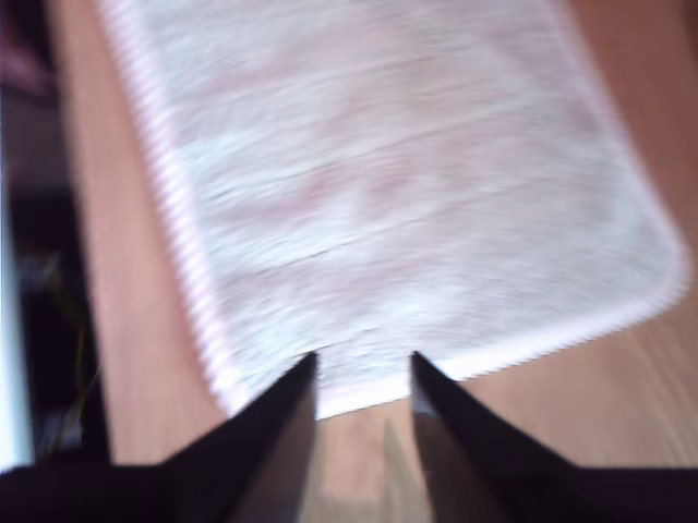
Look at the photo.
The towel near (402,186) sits 25 centimeters from the camera.
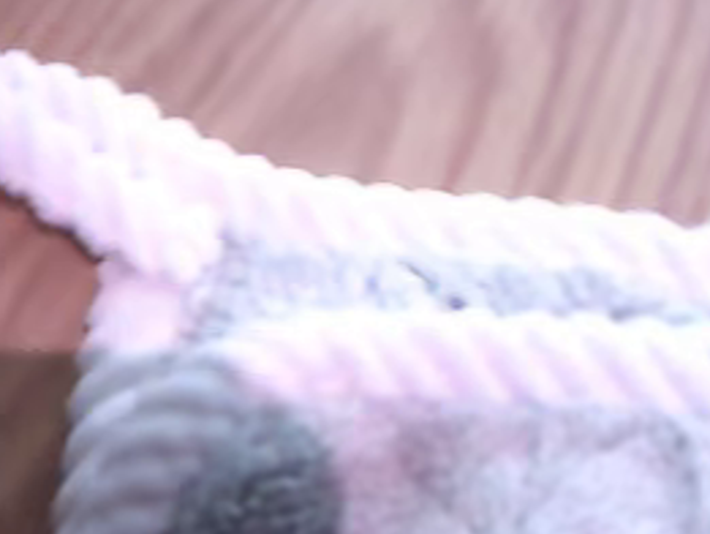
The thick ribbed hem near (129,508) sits 13 centimeters from the camera.
